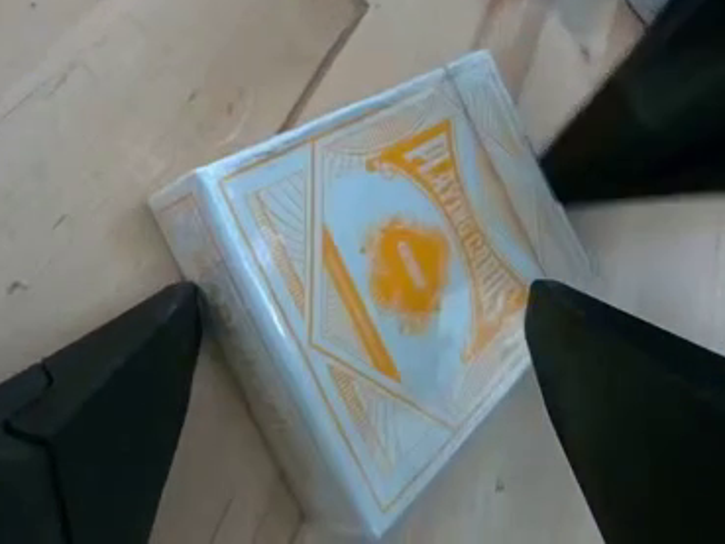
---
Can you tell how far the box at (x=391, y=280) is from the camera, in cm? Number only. 11.4
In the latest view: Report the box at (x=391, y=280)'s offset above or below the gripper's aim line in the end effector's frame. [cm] up 0.2
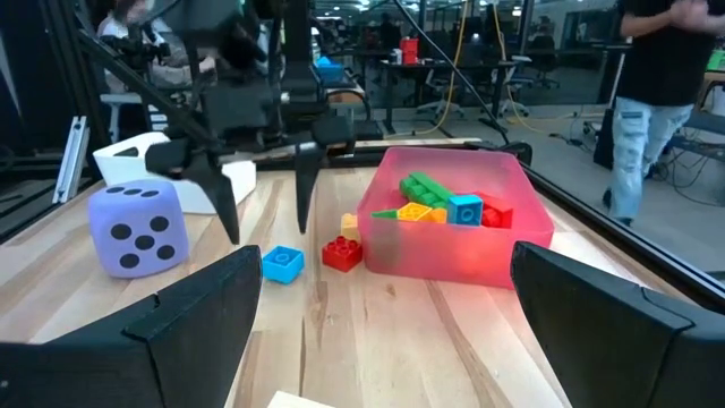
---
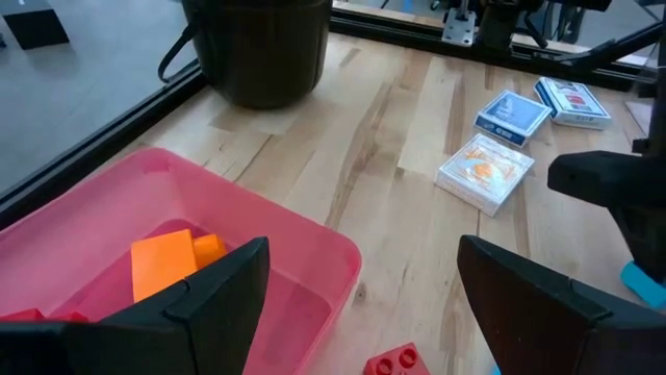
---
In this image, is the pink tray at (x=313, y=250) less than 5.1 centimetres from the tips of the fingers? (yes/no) no
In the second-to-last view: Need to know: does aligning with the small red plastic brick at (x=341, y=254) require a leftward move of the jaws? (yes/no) yes
